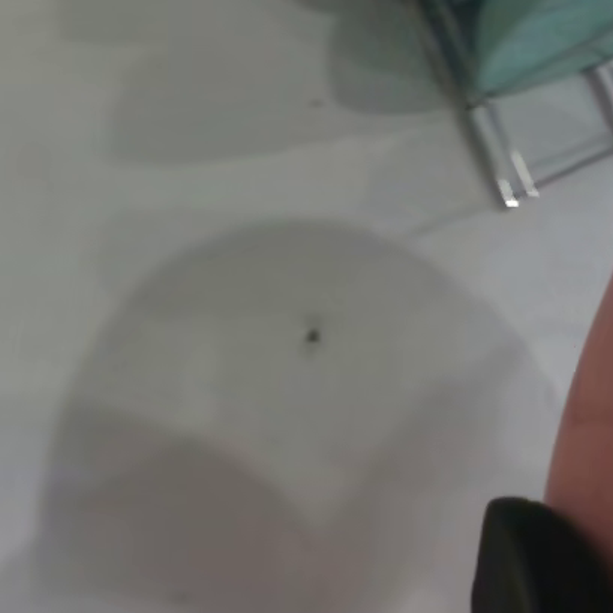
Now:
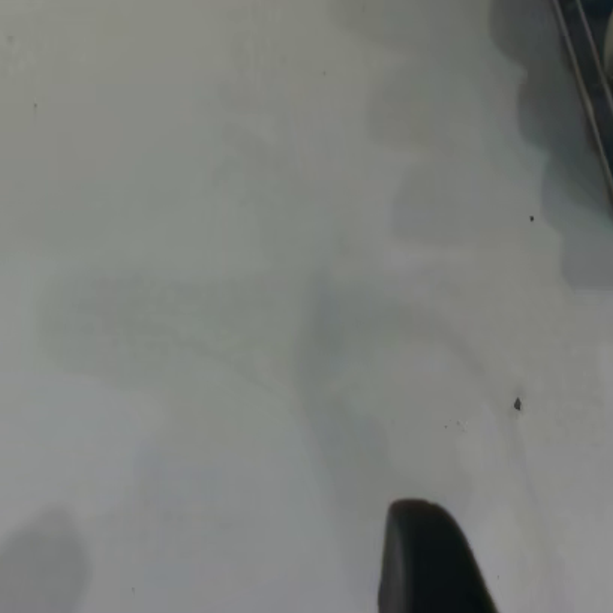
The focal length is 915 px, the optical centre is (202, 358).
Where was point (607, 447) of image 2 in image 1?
[448, 361]
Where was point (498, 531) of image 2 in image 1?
[301, 494]
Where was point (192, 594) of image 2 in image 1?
out of view
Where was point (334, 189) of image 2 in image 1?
[10, 114]
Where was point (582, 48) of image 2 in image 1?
out of view
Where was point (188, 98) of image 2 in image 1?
out of view
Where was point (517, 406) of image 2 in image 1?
[314, 337]
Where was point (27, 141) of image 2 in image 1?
out of view
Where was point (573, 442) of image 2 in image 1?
[398, 365]
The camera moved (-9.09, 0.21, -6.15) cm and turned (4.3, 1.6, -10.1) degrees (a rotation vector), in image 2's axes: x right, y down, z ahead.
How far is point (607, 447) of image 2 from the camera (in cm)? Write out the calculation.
In image 1: (448, 361)
Lens distortion: small
Without the rotation = (448, 361) rotated by (-4.3, -1.6, 10.1) degrees = (412, 470)
Parallax in x = 412 − 607 = -195 px
Pixels from centre = 412 − 202 = 210 px
Depth = (focal length × move right − pixels from centre × move ahead) / parallax = (915 × (-9.09) − 210 × (-6.15)) / (-195) = (-8317.35 − (-1291.5)) / (-195) = -7025.85 / (-195) = 36.0 cm
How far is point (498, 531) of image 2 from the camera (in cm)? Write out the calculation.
In image 1: (301, 494)
Lens distortion: small
Without the rotation = (301, 494) rotated by (-4.3, -1.6, 10.1) degrees = (245, 578)
Parallax in x = 245 − 498 = -253 px
Pixels from centre = 245 − 202 = 43 px
Depth = (focal length × move right − pixels from centre × move ahead) / parallax = (915 × (-9.09) − 43 × (-6.15)) / (-253) = (-8317.35 − (-264.45)) / (-253) = -8052.9 / (-253) = 31.8 cm
